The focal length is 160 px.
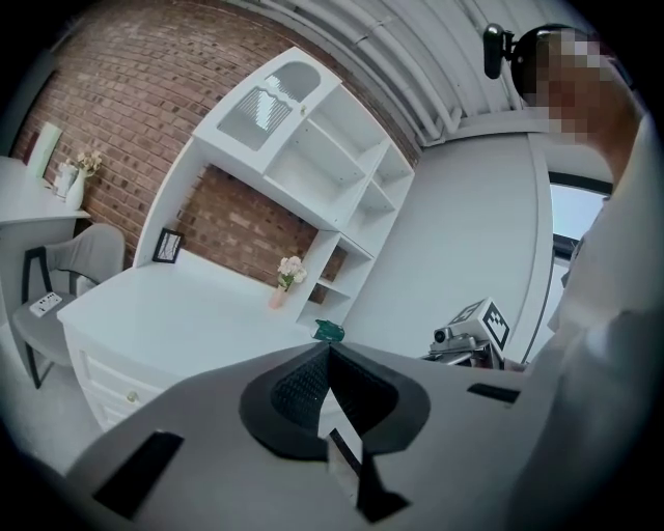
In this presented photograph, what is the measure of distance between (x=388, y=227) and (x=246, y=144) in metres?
0.810

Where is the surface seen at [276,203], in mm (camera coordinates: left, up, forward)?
(303, 350, 826)

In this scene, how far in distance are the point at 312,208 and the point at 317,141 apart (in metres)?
0.343

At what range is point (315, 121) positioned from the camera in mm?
726

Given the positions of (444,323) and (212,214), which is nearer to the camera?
(212,214)

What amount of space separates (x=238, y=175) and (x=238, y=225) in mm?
263

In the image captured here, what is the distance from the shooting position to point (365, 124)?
0.692 metres

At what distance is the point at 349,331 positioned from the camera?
1183 millimetres

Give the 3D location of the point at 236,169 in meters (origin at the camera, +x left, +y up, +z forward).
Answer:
(0.384, 0.393, 0.525)

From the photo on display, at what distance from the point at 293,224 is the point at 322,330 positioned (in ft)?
2.022

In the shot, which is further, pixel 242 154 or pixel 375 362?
pixel 242 154

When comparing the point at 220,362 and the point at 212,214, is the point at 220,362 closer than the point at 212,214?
Yes

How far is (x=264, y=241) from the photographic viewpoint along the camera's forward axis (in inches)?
33.35

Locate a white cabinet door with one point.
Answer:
(272, 105)

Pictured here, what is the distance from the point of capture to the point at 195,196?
606 millimetres

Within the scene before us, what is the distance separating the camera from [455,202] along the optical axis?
36.44 inches

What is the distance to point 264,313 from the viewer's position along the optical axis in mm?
682

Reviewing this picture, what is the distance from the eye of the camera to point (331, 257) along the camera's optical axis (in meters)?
1.086
